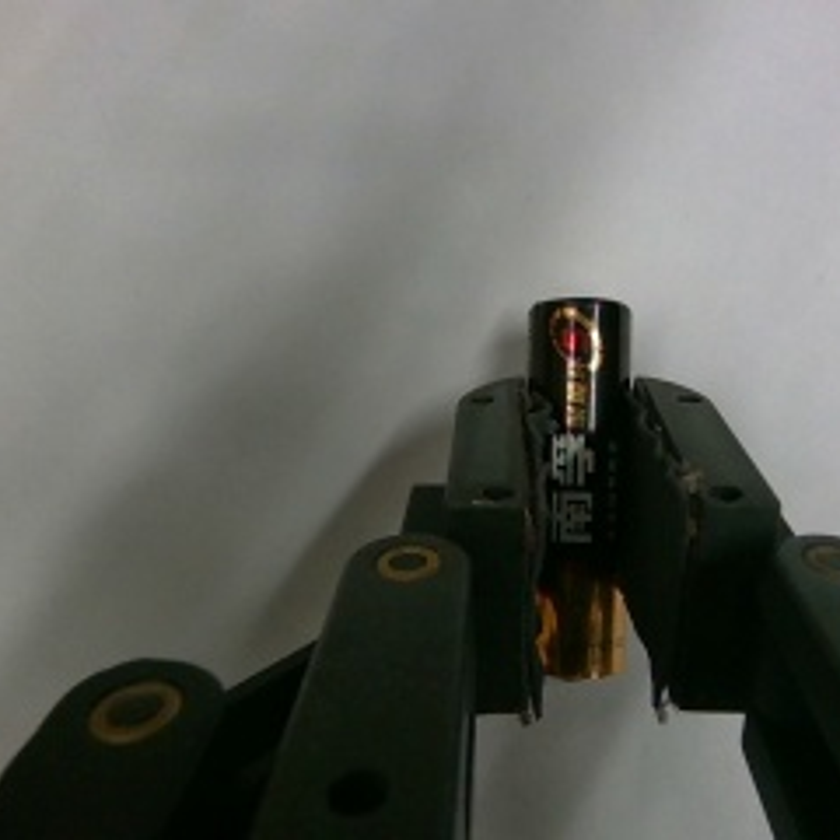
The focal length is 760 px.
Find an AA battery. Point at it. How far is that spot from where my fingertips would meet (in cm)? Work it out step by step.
Where the fingertips would meet: pixel (572, 471), depth ≈ 11.4 cm
AA battery: pixel (575, 323), depth ≈ 9.0 cm
Ahead = object depth − fingertip depth = 9.0 − 11.4 = -2.4 cm
Right of the fingertips ≈ -0.1 cm
Down from the fingertips ≈ -1.9 cm
Total distance = √(ahead² + right² + down²) = √((-2.4)² + (-0.1)² + (-1.9)²) = 3.1 cm
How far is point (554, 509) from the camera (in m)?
0.092
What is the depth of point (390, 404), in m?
0.115
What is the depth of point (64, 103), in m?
0.120
